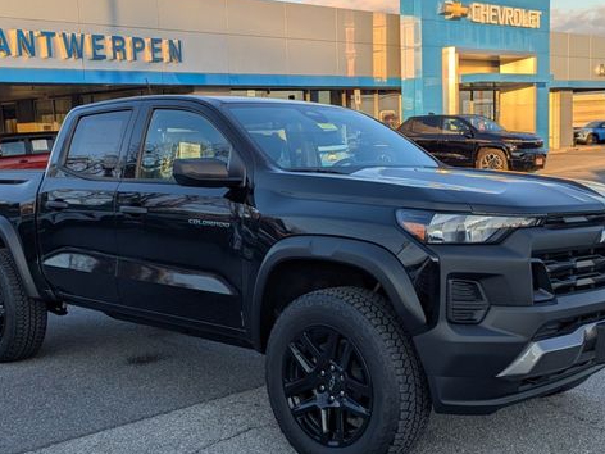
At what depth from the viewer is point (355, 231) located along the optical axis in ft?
11.6

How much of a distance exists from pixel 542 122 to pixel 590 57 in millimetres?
8590

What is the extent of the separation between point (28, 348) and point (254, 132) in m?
2.59

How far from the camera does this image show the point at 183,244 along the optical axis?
14.2 ft

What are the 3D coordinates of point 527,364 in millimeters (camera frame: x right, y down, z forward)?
(955, 585, 3223)

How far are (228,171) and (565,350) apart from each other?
188cm

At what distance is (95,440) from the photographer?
13.5 feet

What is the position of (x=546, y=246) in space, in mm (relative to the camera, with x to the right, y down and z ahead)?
(1070, 87, 3347)

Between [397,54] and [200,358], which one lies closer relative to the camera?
[200,358]

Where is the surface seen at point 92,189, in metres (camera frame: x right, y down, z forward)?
(-1.35, -0.24, 4.94)

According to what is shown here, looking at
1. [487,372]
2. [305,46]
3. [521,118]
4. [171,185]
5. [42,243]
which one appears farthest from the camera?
[521,118]

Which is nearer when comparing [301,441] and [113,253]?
[301,441]

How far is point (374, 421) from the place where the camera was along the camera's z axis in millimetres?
3405

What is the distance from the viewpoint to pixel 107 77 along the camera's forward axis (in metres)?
18.8

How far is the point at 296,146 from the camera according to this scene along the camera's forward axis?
4429 mm

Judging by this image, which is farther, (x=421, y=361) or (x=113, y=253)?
(x=113, y=253)

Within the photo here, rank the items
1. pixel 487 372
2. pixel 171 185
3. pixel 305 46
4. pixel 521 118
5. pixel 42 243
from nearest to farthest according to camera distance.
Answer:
pixel 487 372
pixel 171 185
pixel 42 243
pixel 305 46
pixel 521 118

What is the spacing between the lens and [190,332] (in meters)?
4.50

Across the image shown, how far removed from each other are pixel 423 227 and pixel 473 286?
0.33 meters

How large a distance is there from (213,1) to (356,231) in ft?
60.4

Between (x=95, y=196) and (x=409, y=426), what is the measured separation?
260cm

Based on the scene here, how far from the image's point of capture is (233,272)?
409cm

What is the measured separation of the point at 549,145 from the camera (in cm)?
3596
